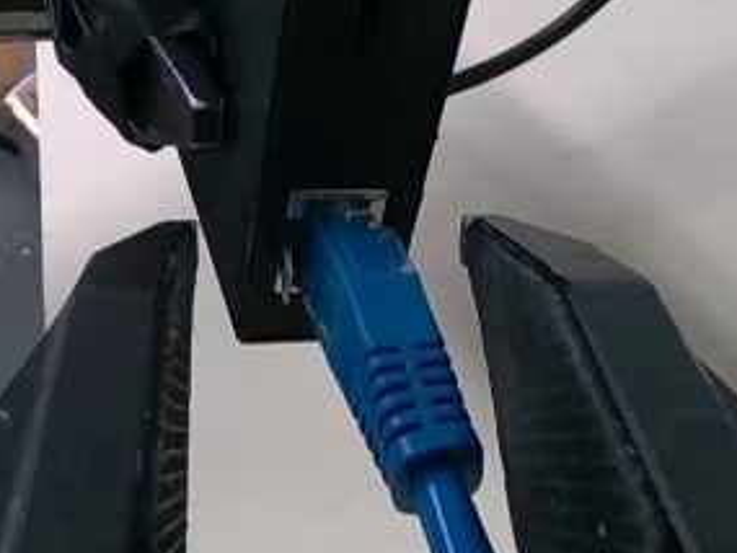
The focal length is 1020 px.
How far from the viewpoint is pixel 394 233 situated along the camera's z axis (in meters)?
0.117

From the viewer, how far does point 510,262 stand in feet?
0.298

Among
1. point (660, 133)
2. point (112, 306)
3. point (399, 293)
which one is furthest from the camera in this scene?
point (660, 133)

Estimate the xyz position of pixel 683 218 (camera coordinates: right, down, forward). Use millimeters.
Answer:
(80, -16, 273)

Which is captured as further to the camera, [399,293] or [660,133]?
[660,133]

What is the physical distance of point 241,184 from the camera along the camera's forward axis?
11.6 centimetres

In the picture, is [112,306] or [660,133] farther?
[660,133]

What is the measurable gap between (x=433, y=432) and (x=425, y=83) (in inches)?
1.56

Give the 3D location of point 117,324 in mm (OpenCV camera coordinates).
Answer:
(-18, 4, 74)

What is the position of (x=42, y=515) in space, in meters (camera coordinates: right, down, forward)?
(-0.019, 0.014, 0.060)

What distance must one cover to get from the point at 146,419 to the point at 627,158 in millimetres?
246

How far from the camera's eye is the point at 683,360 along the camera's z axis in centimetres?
7.4

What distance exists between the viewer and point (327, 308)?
114mm

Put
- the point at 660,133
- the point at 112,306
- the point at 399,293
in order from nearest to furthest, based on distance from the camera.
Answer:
the point at 112,306, the point at 399,293, the point at 660,133

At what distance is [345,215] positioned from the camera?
0.114 m

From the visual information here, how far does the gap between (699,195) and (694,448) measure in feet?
0.722

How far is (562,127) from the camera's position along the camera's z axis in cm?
31.0

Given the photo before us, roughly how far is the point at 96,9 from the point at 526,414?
0.080 metres

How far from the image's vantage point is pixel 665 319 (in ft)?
0.253

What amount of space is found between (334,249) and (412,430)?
0.082ft

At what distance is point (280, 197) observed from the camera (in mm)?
112

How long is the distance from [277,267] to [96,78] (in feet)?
0.138
